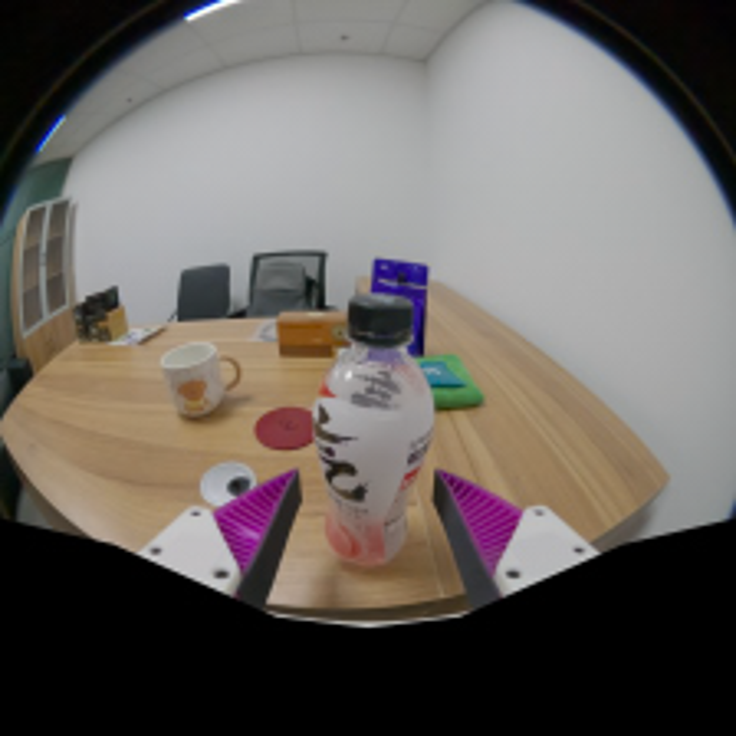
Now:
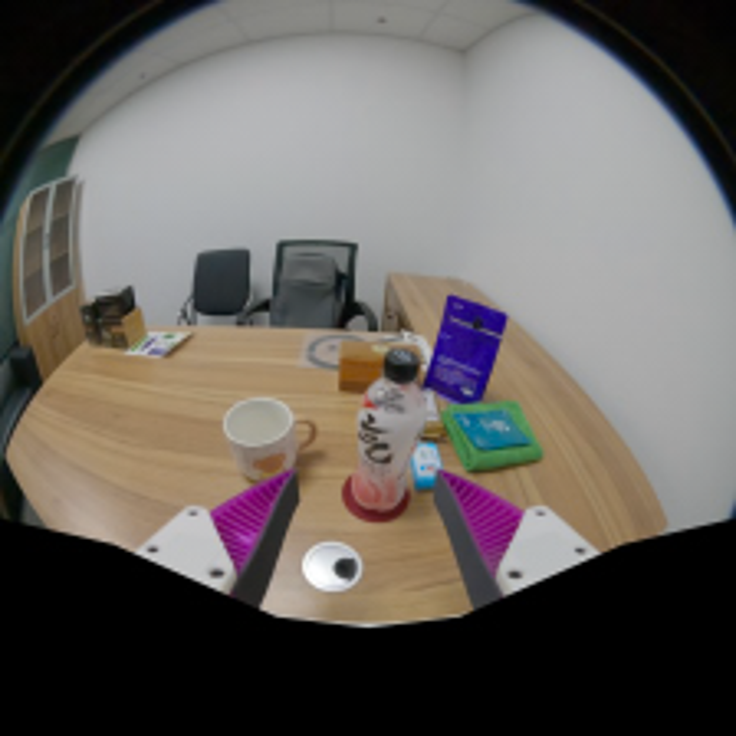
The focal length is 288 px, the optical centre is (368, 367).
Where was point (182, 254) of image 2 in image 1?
[167, 273]
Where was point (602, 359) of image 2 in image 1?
[562, 320]
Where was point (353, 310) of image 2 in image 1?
hidden
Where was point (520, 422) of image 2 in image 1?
[457, 370]
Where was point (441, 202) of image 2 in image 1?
[409, 208]
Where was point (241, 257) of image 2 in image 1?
[221, 273]
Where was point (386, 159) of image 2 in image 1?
[353, 172]
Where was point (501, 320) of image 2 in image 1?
[423, 272]
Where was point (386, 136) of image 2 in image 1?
[352, 150]
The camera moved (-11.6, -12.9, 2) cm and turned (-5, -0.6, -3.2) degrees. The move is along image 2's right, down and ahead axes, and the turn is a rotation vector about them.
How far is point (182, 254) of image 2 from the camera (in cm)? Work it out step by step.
In image 1: (167, 273)
Lens distortion: too large to triangulate
Depth by eye ~ 153.0 cm
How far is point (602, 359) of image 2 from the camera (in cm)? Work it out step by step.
In image 1: (562, 320)
Lens distortion: too large to triangulate
Depth by eye ~ 58.7 cm
